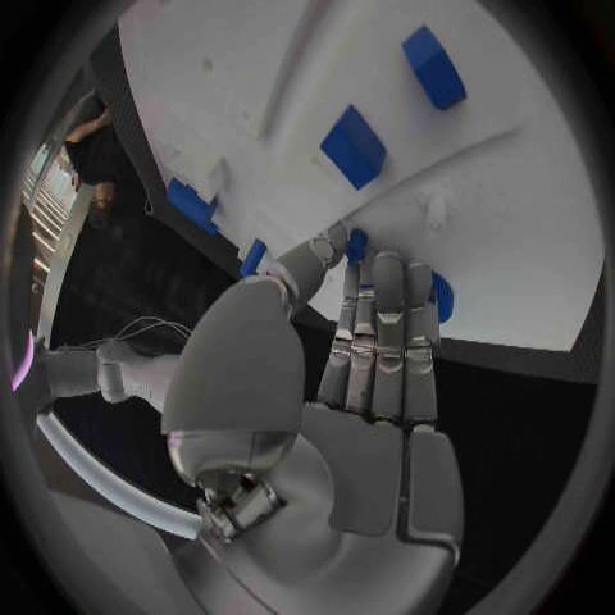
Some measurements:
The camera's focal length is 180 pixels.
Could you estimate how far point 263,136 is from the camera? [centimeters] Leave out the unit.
8.4
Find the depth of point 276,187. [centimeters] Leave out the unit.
12.0
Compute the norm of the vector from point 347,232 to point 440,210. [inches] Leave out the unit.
2.6
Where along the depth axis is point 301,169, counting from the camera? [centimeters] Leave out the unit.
9.2
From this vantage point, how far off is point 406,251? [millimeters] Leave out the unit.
106
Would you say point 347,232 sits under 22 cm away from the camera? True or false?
true
